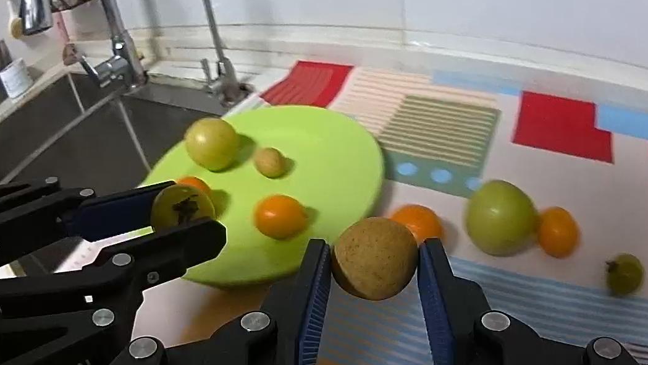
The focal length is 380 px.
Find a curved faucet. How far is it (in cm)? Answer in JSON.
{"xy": [225, 85], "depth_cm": 48.0}
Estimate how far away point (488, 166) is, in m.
0.328
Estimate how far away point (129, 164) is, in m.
0.418
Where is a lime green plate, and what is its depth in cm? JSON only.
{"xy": [335, 174], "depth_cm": 32.1}
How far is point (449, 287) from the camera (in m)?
0.093
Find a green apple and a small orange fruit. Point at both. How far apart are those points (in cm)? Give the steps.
Green apple: pixel (500, 216), depth ≈ 22.9 cm
Small orange fruit: pixel (424, 219), depth ≈ 24.0 cm
Gap across the image ≈ 4.7 cm
Depth gap = 24.0 - 22.9 = 1.1 cm
Straight-line distance = √(gap across the image² + depth gap²) = √(4.7² + 1.1²) = 4.8 cm
